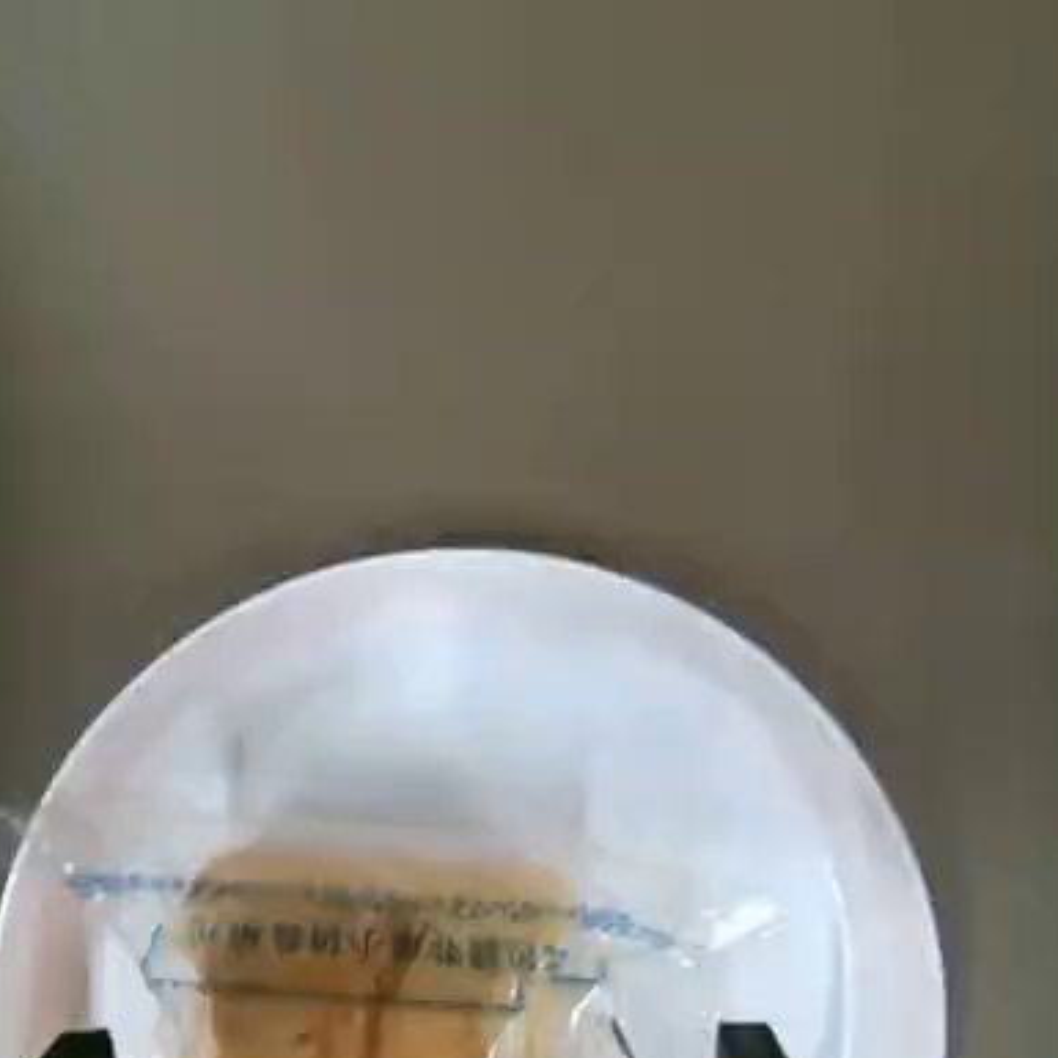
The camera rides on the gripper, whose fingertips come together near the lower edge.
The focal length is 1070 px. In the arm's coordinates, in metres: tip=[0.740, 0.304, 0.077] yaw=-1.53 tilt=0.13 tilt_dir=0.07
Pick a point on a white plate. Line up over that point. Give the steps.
White plate: at (421, 680)
Spot straight below the gripper: (442, 946)
Gap right in the picture ≈ -0.004 m
Gap up in the picture ≈ 0.052 m
Picture right, in the arm's axes = (cos(yaw), sin(yaw)) = (cos(-1.53), sin(-1.53)) = (0.041, -0.999)
Picture up, in the arm's axes = (-sin(yaw), cos(yaw)) = (0.999, 0.041)
Move = gap right * picture right + gap up * picture up = -0.004 * (0.041, -0.999) + 0.052 * (0.999, 0.041) = (0.052, 0.006) m
Goal = tip + move = (0.740, 0.304) + (0.052, 0.006) = (0.792, 0.310) m
Length of the move = sqrt(0.052^2 + 0.006^2) = 0.052 m
Lined up before the move (within 0.02 m)? 0.052 >= 0.02, so no
